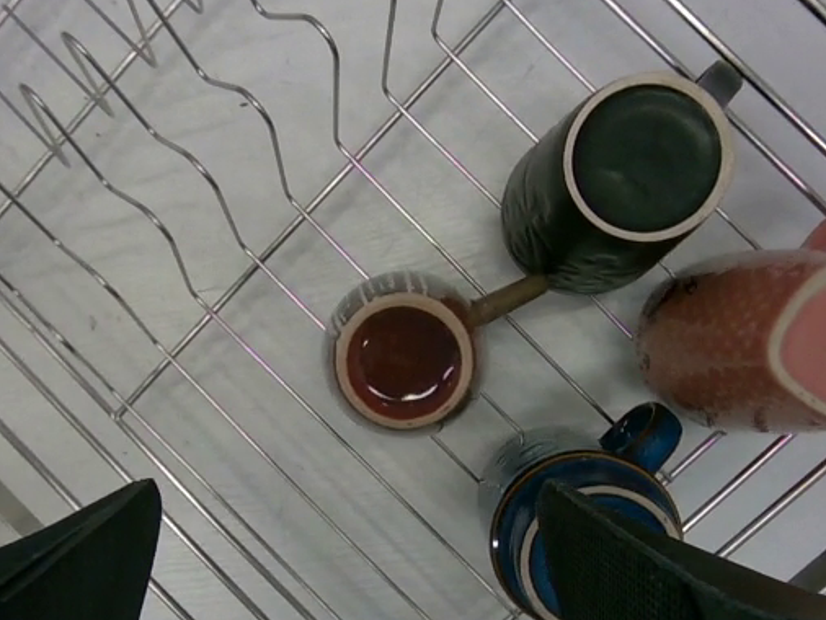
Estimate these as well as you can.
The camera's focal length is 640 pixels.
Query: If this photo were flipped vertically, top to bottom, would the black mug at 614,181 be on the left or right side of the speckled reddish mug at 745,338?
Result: Left
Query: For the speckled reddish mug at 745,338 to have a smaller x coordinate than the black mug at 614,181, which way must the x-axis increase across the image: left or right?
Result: Left
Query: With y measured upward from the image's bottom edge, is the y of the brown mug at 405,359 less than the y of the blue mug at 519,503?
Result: No
